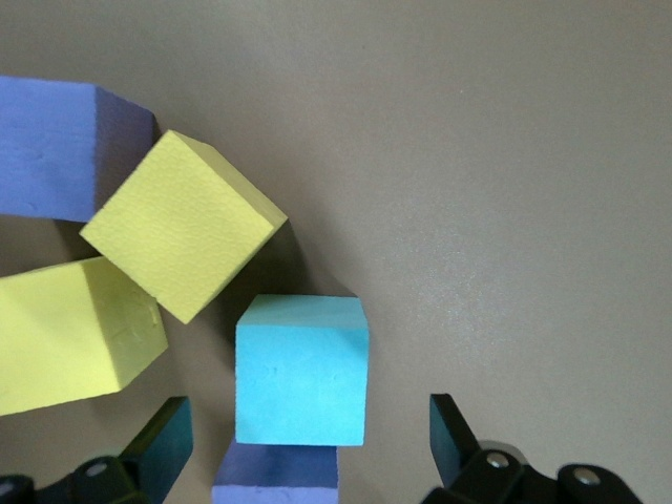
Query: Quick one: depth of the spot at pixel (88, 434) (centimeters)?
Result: around 25.2 cm
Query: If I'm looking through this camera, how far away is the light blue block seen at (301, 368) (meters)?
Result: around 0.186 m
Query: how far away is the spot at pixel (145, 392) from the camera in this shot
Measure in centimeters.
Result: around 24.9 cm
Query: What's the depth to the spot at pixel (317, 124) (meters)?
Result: around 0.229 m
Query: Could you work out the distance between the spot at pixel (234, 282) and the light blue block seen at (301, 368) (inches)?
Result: around 3.1 in
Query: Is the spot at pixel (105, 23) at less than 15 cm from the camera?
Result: nope
